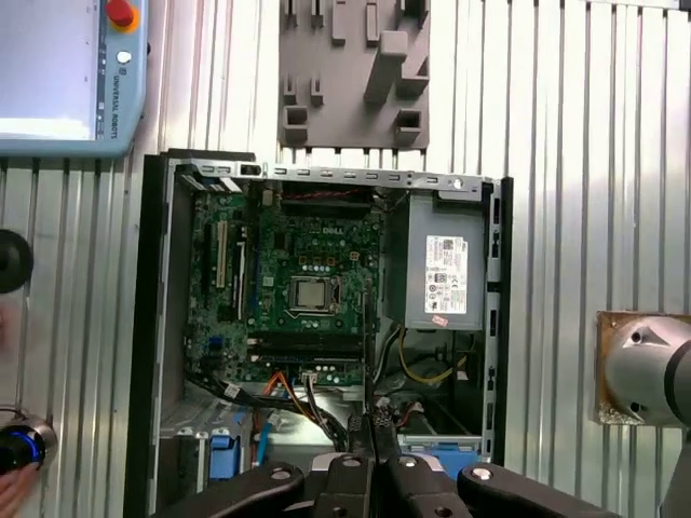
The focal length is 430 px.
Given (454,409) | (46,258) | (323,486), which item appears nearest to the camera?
(323,486)

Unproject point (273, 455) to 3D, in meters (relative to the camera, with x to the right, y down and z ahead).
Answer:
(-0.094, 0.255, 0.569)

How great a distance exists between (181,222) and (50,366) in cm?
27.6

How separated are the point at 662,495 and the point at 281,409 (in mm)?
556

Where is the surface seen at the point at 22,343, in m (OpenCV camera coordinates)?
(-0.422, 0.104, 0.555)

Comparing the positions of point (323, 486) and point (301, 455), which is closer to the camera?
point (323, 486)

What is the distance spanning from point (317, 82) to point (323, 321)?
316mm

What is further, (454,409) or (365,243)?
(365,243)

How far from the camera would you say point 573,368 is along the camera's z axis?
0.602 m

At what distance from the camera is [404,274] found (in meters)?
0.447

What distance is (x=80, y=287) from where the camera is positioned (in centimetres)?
56.1

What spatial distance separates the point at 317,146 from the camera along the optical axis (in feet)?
1.907

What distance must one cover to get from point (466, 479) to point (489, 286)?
13.45 inches

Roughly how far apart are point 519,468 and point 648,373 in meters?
0.210

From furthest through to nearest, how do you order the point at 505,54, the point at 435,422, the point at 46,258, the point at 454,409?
the point at 505,54
the point at 46,258
the point at 454,409
the point at 435,422

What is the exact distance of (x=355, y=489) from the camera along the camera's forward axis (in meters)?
0.098

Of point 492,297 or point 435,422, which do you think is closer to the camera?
point 492,297

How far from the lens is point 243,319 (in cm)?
55.4

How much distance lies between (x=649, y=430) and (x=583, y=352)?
148 mm

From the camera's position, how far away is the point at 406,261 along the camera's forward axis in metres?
0.437

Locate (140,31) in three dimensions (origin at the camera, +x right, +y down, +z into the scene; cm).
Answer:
(-25.5, -29.3, 53.2)

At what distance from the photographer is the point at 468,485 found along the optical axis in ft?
0.344

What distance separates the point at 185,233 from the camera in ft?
1.696
